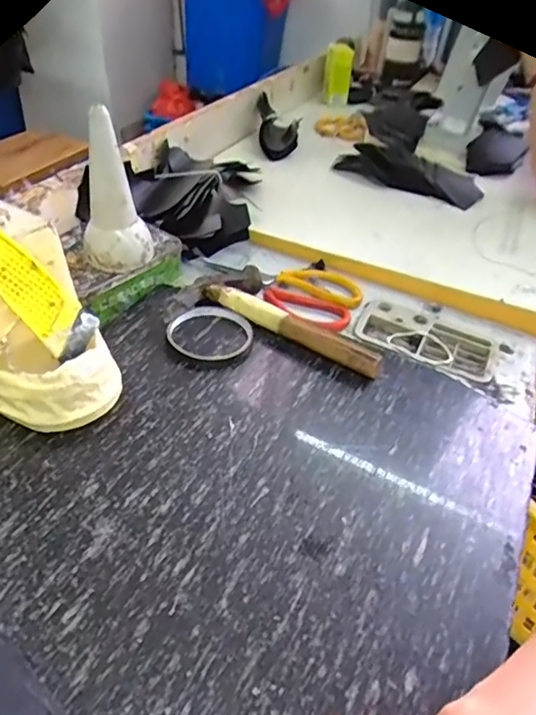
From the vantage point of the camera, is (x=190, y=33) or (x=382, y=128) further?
(x=190, y=33)

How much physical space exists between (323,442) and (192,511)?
120mm

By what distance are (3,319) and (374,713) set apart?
0.36m

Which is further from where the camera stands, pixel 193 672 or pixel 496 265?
pixel 496 265

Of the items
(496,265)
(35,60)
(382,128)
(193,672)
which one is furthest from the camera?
(35,60)

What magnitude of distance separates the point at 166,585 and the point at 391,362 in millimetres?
303

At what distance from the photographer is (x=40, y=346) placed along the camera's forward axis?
0.41m

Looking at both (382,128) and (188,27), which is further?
(188,27)

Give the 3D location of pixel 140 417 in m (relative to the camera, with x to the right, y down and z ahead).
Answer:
(-0.103, 0.048, 0.440)

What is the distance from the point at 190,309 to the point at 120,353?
85 millimetres

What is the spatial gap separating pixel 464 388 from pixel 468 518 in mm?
159

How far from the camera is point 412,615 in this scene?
338 mm

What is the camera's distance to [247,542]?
36.5 cm

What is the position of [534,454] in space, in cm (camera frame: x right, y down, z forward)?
(22.4, 8.2, 45.9)

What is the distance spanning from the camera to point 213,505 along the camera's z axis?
0.38 meters

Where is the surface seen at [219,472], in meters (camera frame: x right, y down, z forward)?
(-0.036, 0.086, 0.404)

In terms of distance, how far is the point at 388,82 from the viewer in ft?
4.89

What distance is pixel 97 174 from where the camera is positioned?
0.51 meters

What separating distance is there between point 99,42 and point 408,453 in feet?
8.09

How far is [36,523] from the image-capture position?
1.177ft

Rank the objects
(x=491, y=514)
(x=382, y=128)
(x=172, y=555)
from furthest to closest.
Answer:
(x=382, y=128) > (x=491, y=514) > (x=172, y=555)

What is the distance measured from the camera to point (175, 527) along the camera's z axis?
14.43 inches

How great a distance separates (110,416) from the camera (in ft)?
1.43
